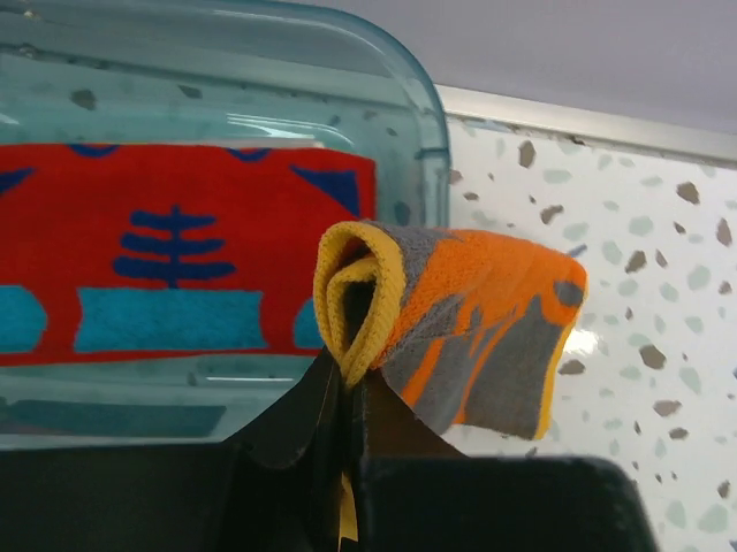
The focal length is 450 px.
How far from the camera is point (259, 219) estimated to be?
0.917ft

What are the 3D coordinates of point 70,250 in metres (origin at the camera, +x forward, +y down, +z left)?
(0.268, -0.018, 0.184)

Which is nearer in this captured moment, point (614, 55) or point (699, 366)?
point (614, 55)

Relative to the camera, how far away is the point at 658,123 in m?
0.346

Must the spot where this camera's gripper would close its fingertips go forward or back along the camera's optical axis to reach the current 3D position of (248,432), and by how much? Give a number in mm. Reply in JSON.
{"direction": "back", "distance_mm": 69}

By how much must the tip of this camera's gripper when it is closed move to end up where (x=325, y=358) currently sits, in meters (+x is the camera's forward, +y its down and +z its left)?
(-0.021, -0.002, 0.006)

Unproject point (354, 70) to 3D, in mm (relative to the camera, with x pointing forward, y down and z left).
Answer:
(269, -126, 13)

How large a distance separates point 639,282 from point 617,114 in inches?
5.13

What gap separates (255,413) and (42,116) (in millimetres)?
255

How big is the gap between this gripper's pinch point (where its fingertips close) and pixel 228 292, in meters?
0.152

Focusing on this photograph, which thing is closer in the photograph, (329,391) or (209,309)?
(329,391)

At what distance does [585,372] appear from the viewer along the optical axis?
323 millimetres

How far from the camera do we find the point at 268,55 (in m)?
0.285

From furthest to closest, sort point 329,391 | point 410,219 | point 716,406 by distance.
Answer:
point 716,406 → point 410,219 → point 329,391

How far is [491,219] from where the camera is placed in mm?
326

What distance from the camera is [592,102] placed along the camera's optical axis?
33.6 centimetres

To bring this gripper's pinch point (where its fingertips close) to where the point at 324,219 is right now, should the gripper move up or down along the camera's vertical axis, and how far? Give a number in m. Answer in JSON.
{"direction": "up", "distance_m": 0.062}

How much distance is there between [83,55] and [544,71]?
0.326m

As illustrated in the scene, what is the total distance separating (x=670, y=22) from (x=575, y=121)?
3.16 inches

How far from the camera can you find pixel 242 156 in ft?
0.929

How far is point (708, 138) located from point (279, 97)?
331 millimetres

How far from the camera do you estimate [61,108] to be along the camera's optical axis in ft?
1.021

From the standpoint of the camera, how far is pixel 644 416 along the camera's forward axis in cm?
32.3

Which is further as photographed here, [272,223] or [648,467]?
[648,467]

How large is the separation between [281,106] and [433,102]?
0.414 feet

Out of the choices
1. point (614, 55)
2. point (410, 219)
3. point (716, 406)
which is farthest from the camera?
point (716, 406)

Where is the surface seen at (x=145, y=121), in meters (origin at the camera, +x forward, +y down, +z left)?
(0.314, -0.112, 0.163)
